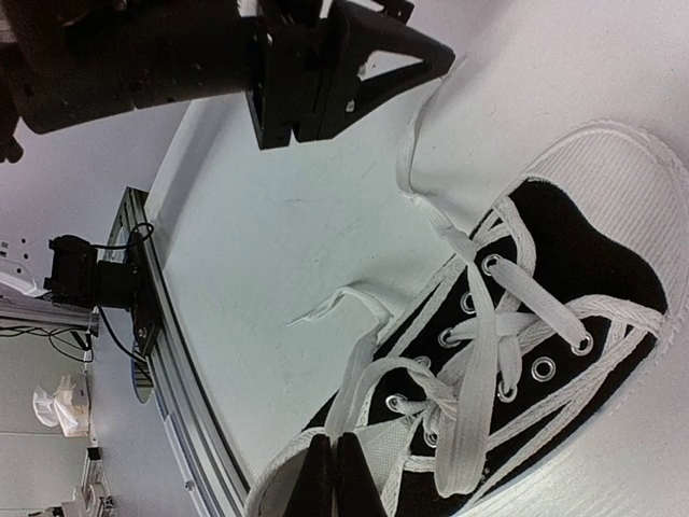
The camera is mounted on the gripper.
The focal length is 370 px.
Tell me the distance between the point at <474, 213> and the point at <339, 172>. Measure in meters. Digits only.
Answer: 0.108
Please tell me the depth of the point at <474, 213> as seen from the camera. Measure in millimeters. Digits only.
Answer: 185
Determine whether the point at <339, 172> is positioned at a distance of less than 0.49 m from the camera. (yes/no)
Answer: yes
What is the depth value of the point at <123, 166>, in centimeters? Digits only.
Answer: 53.0
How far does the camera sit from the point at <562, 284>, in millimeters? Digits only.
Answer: 111
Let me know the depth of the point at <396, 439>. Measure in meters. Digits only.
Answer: 0.119
